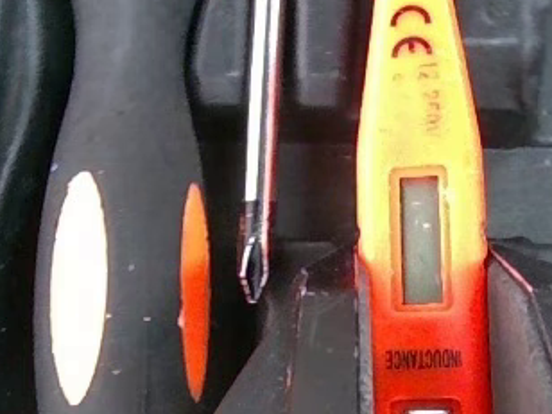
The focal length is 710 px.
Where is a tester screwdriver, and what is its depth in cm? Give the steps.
Position in the image: (416, 214)
Edges: (358, 206), (483, 200)
Size in the image = √((483 − 358)² + (206 − 200)²) = 125 px
True size ≈ 1.6 cm
Depth = focal length × true size / size in the image = 710 × 1.6 / 125 = 9.1 cm
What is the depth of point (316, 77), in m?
0.109
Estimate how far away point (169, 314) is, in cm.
9.5
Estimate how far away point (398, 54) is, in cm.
9.6
